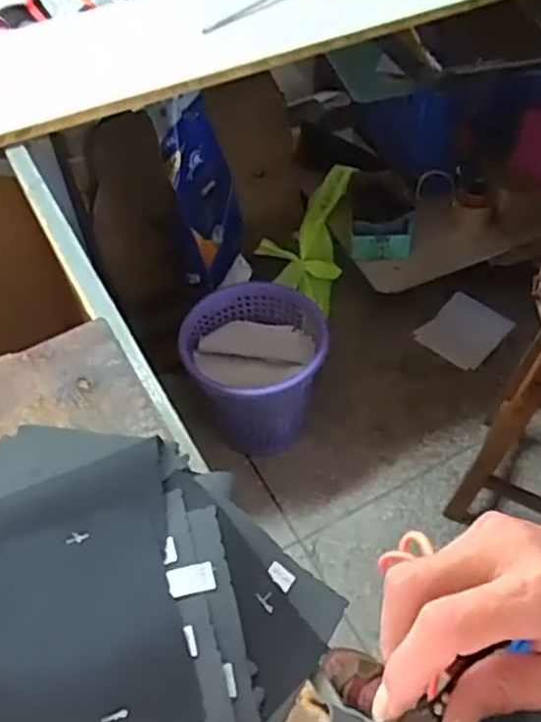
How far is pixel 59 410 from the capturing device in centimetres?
62.1

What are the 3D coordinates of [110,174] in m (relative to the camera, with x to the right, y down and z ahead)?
(-0.366, -0.426, 1.537)

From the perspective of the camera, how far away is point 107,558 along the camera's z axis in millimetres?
486

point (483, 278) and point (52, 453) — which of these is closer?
point (52, 453)

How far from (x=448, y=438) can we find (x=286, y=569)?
1082mm

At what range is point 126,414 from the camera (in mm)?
609

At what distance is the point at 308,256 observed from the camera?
67.80 inches

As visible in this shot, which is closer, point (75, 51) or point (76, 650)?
point (76, 650)

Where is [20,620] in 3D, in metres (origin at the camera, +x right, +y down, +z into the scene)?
(-0.169, 0.175, 0.453)

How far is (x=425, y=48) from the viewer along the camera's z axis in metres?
1.532

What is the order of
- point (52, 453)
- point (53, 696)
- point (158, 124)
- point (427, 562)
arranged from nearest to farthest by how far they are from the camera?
point (427, 562)
point (53, 696)
point (52, 453)
point (158, 124)

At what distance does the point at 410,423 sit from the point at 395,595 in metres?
1.406

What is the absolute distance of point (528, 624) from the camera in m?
0.224

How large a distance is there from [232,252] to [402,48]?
1.922ft

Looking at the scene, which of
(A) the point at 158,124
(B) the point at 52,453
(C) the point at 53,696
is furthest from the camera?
(A) the point at 158,124

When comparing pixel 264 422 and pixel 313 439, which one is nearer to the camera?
pixel 264 422

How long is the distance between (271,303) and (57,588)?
3.472ft

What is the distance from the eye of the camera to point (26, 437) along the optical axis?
0.595m

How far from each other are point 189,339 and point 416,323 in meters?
0.567

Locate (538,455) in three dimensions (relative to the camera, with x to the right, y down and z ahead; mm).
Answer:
(576, 204, 1468)

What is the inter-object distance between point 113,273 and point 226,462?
57.4cm

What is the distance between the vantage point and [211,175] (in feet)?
4.630

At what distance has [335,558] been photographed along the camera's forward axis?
135.5 cm
